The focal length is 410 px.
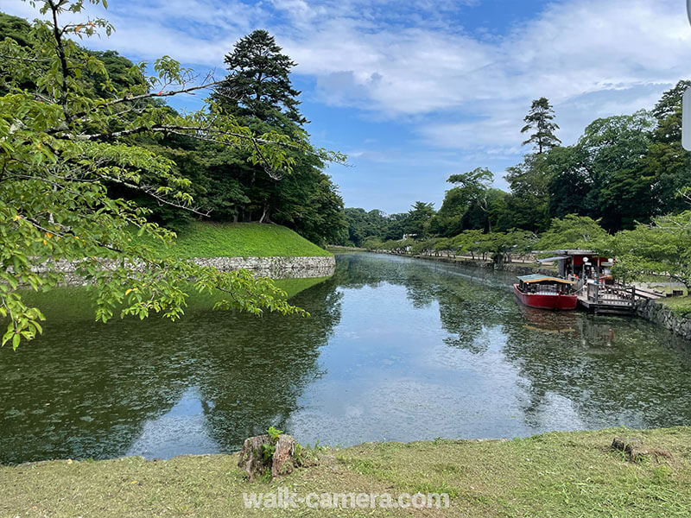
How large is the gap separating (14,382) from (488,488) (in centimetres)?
958

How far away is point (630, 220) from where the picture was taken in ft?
132

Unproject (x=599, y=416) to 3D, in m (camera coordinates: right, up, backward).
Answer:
(4.96, -3.08, -7.94)

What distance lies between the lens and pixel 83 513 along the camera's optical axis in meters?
3.58

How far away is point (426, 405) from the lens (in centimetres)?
842

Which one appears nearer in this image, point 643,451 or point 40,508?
point 40,508

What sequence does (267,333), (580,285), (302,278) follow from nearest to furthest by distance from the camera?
(267,333)
(580,285)
(302,278)

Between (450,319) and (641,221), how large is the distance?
31.2 metres

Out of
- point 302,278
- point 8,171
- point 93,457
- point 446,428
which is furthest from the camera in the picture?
point 302,278

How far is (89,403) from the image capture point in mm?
7855

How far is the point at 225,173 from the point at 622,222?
131ft

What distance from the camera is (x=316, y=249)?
136 feet

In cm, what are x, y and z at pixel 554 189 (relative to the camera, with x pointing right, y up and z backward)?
(2532, 844, -4928)

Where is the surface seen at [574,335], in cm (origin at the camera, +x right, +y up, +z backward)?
(857, -286, -1517)

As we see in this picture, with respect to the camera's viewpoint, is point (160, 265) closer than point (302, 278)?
Yes

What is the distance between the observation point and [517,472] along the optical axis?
14.6 ft

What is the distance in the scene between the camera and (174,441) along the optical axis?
21.7 ft

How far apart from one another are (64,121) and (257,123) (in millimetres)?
30574

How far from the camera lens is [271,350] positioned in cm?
1195

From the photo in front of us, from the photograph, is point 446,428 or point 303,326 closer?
point 446,428

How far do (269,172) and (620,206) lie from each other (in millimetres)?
45502

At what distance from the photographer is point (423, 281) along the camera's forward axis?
34281 millimetres

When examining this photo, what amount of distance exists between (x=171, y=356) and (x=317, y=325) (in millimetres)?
5854
